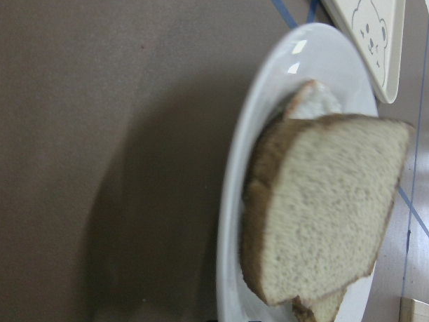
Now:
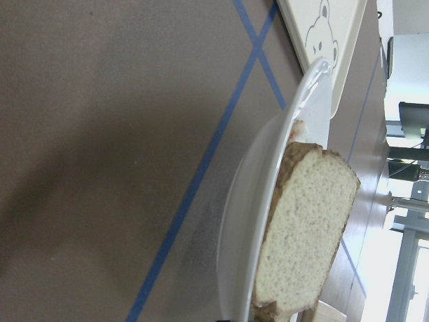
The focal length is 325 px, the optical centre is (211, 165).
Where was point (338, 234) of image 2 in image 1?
moved
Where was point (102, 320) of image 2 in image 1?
out of view
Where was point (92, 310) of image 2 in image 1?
out of view
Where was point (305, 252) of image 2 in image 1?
moved
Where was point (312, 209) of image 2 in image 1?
moved
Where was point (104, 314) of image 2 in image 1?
out of view
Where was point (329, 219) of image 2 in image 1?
moved
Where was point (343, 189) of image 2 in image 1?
moved
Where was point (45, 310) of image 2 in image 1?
out of view
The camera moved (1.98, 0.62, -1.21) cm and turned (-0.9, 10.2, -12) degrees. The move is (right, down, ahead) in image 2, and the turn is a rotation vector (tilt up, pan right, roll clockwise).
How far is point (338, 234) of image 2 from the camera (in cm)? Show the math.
In image 1: it moved, so can't triangulate
Estimated depth ≈ 18.8 cm
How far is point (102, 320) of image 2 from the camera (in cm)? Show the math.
In image 1: out of view, so can't triangulate
Estimated depth ≈ 20.3 cm
